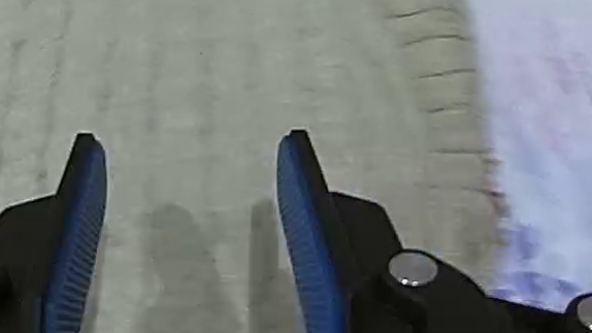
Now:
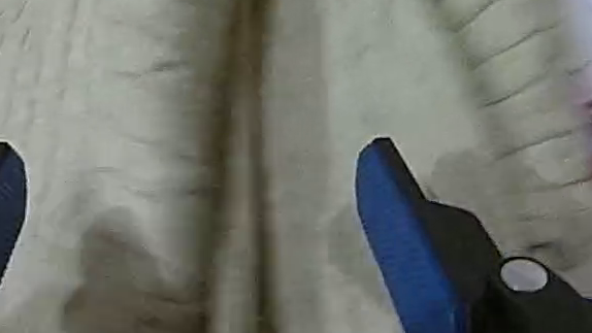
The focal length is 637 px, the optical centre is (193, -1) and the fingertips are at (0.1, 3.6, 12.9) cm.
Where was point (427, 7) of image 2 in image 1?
[372, 19]
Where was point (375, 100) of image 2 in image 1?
[309, 73]
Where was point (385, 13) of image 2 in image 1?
[332, 9]
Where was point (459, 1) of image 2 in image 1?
[400, 27]
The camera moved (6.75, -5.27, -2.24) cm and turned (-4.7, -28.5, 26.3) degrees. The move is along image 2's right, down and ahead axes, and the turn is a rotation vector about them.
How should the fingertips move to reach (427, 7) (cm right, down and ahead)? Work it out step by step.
In image 1: (372, 19)
Lens distortion: small
Without the rotation = (372, 19) rotated by (4.7, 28.5, -26.3) degrees = (772, -234)
Disparity in x = 772 - 427 = 345 px
Pixels from centre = 772 - 193 = 579 px
Depth = (focal length × move right - pixels from centre × move ahead) / disparity = (637 × 6.75 - 579 × (-2.24)) / 345 = (4299.75 - (-1296.96)) / 345 = 5596.71 / 345 = 16.2 cm
Right of the camera ≈ 6.2 cm
Down from the camera ≈ 0.2 cm
Offset = (right, down, depth) - fingertips = (6.2, 0.2, 16.2) - (0.1, 3.6, 12.9) = (6.1, -3.4, 3.3) cm
Would the fingertips close on that exact spot? no
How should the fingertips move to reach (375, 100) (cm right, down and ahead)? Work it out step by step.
In image 1: (309, 73)
Lens distortion: small
Without the rotation = (309, 73) rotated by (4.7, 28.5, -26.3) degrees = (707, -127)
Disparity in x = 707 - 375 = 332 px
Pixels from centre = 707 - 193 = 514 px
Depth = (focal length × move right - pixels from centre × move ahead) / disparity = (637 × 6.75 - 514 × (-2.24)) / 332 = (4299.75 - (-1151.36)) / 332 = 5451.11 / 332 = 16.4 cm
Right of the camera ≈ 4.9 cm
Down from the camera ≈ 2.7 cm
Offset = (right, down, depth) - fingertips = (4.9, 2.7, 16.4) - (0.1, 3.6, 12.9) = (4.8, -0.9, 3.5) cm
Would the fingertips close on that exact spot? no
